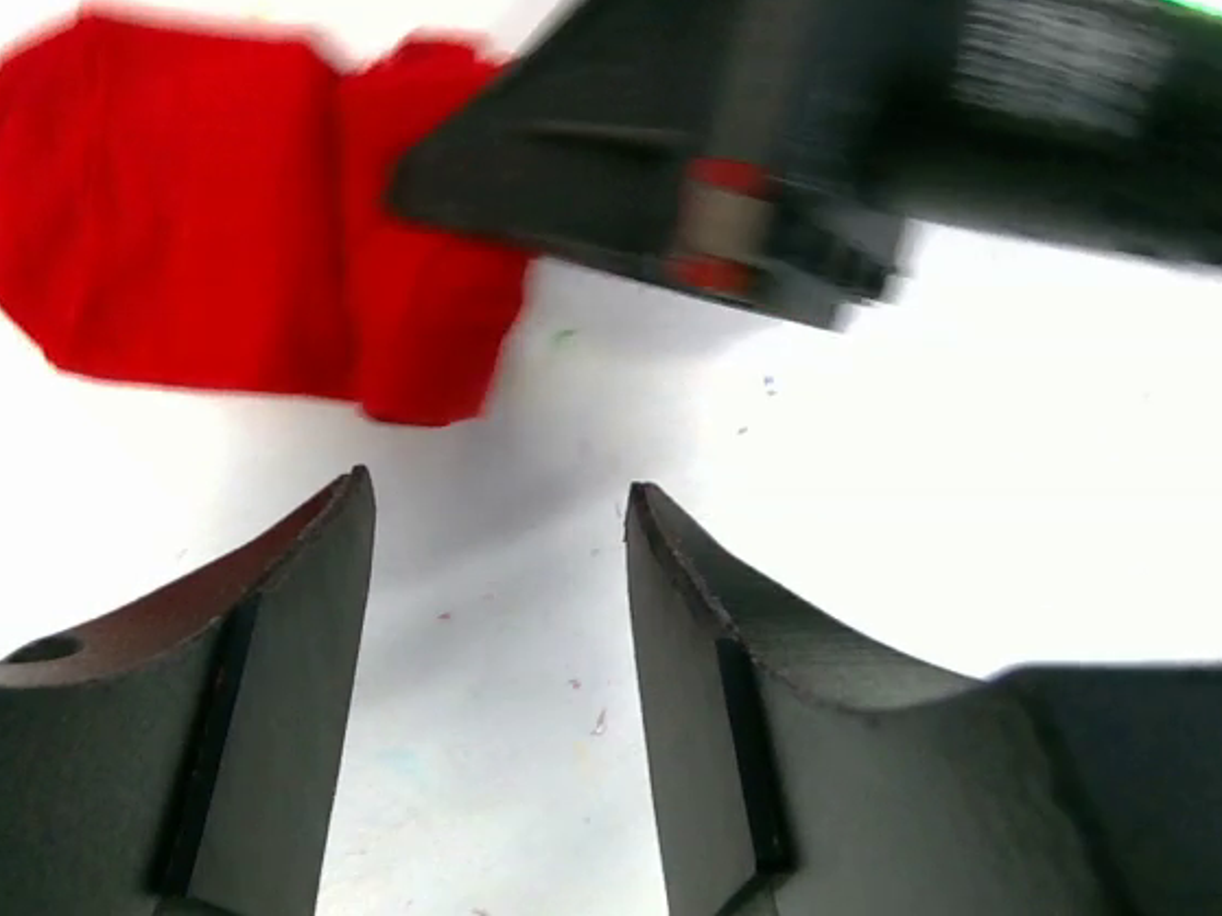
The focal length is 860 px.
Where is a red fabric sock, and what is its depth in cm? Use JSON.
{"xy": [167, 239], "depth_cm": 18.8}
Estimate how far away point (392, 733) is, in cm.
21.8
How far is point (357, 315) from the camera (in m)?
0.196
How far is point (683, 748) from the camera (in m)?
0.096
